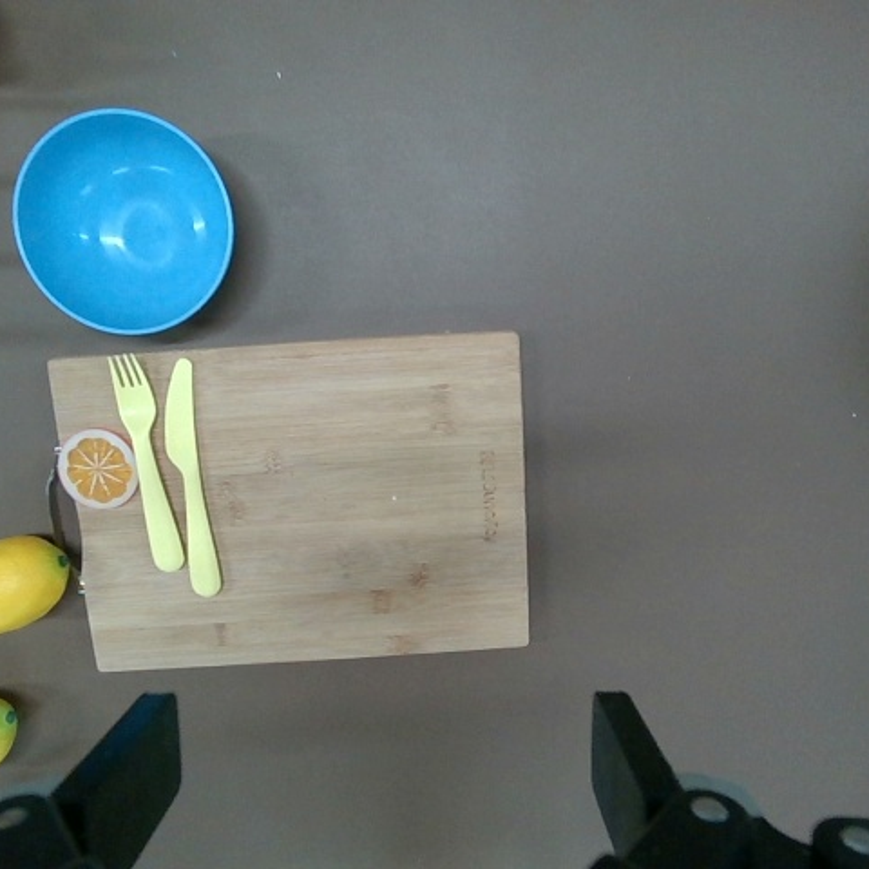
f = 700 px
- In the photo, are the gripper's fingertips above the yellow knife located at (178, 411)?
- No.
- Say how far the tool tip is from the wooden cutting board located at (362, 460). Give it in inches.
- 14in.
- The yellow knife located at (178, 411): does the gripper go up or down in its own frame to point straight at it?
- Up.
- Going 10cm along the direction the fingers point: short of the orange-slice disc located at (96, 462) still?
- Yes.
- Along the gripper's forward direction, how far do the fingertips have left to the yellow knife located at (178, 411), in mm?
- 332mm.
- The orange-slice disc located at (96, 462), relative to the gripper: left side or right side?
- Left.
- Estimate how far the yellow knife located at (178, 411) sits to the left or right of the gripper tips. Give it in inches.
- Left by 7in.
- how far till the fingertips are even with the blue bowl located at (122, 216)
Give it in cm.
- 32cm.
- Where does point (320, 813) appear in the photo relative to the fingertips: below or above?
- Below.
